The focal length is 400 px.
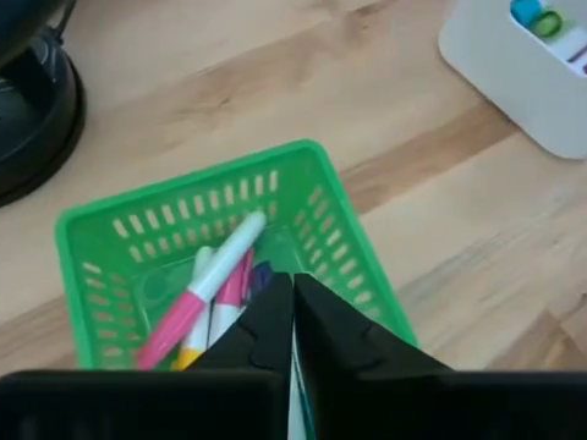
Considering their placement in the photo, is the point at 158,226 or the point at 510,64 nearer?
the point at 158,226

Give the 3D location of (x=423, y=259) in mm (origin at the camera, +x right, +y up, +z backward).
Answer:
(70, -22, -223)

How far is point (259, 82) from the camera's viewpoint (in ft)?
0.827

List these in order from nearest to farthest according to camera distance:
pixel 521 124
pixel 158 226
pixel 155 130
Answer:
pixel 158 226
pixel 155 130
pixel 521 124

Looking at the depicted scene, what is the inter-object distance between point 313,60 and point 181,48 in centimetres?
8.7

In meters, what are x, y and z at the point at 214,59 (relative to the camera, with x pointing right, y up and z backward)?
(-0.052, 0.105, -0.254)

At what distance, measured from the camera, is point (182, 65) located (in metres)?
0.250

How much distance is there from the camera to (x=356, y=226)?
0.163m

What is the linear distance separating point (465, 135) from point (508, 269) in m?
0.086

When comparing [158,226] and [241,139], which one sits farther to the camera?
[241,139]

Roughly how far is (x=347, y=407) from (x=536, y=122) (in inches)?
9.73

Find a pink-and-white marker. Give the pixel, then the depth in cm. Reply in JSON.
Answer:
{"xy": [202, 295], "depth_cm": 17.5}

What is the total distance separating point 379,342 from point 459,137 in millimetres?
219

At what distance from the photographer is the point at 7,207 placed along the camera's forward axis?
201mm

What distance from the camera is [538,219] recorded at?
0.794 feet

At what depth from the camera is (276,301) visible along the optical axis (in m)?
0.085

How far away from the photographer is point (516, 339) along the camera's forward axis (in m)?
0.214

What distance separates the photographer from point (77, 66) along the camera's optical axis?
0.239m
